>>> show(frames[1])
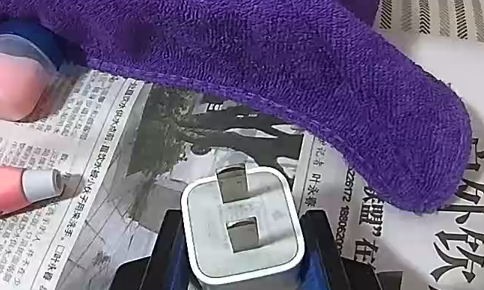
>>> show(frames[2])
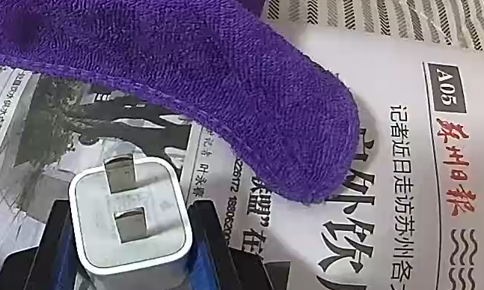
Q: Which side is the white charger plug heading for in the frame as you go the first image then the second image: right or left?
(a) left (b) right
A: a
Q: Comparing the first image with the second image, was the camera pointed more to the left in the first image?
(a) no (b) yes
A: b
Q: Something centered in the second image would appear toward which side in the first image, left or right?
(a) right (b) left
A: a
